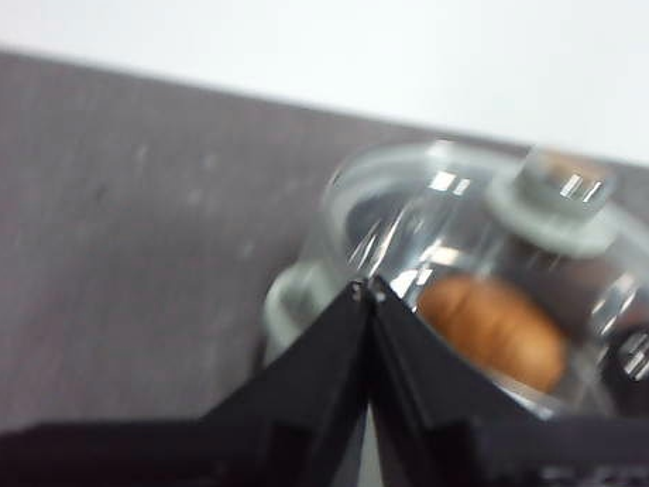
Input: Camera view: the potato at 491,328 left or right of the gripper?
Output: Right.
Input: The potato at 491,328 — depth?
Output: 35.9 centimetres.
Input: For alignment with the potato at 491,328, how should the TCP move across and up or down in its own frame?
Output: 7.0 centimetres right and 13.8 centimetres down.
